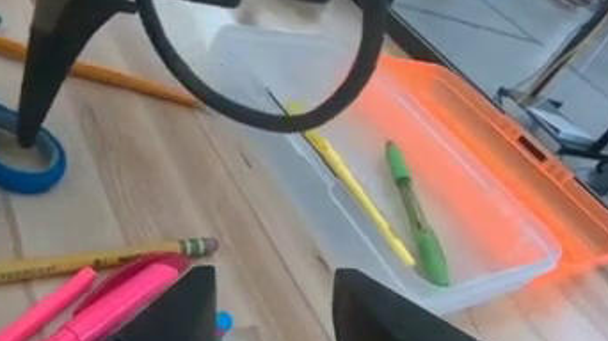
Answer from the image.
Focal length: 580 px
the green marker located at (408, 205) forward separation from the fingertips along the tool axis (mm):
229
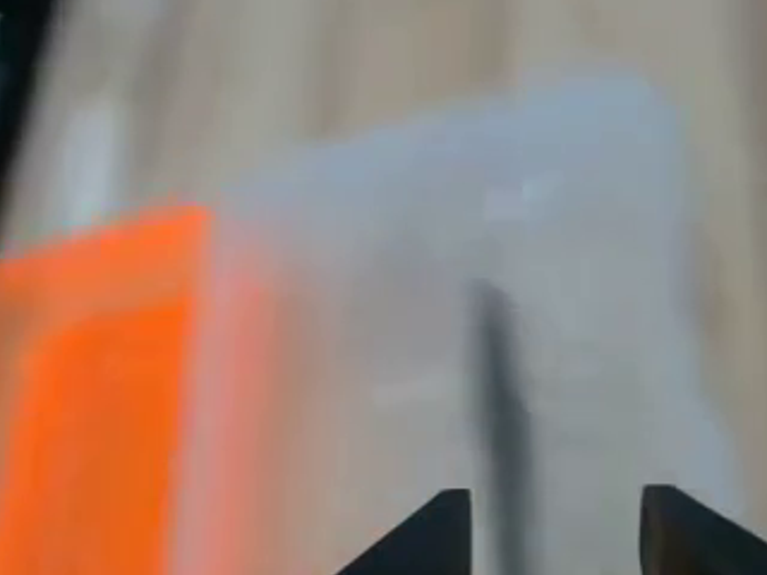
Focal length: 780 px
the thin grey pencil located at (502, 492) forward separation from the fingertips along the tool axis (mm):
86
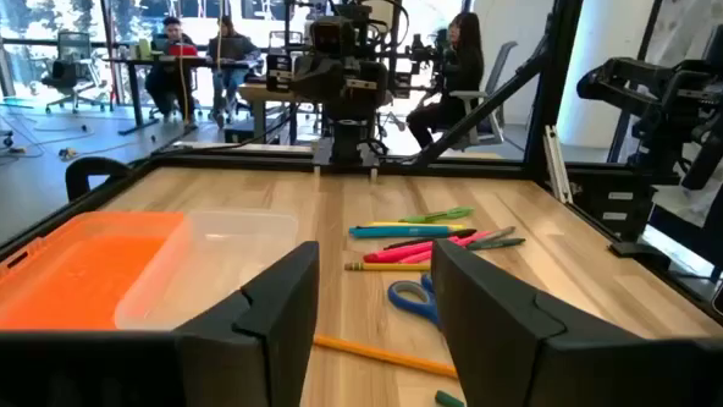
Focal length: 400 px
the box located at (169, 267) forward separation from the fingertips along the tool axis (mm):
257
